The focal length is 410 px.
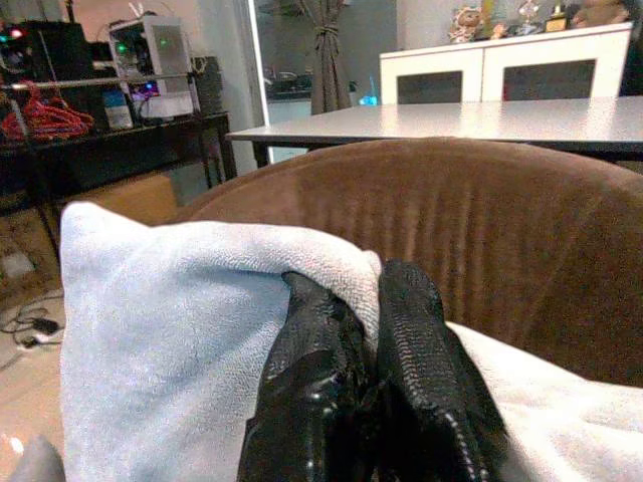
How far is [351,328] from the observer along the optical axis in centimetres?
7.2

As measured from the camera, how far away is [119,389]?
4.55 inches

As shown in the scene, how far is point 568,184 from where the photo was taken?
521 millimetres

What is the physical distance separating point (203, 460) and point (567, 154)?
626 mm

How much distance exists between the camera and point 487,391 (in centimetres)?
6.3

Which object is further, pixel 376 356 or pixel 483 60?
pixel 483 60

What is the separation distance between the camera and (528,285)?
0.520 m

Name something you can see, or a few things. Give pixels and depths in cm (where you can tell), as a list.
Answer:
- white table (453, 115)
- blue fabric (171, 340): 11.0 cm

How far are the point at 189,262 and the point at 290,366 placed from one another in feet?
0.184

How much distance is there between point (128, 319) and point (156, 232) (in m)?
0.028

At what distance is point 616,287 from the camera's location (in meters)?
0.434

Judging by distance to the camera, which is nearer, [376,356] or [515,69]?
[376,356]

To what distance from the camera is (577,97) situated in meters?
1.116

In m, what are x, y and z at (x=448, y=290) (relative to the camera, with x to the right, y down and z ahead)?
(0.184, 0.076, 0.589)

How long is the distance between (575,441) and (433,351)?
46 millimetres

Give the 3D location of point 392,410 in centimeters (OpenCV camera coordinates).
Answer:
(1.1, 2.7, 6.3)

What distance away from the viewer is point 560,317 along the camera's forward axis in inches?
19.08

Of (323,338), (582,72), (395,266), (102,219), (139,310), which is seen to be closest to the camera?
(323,338)
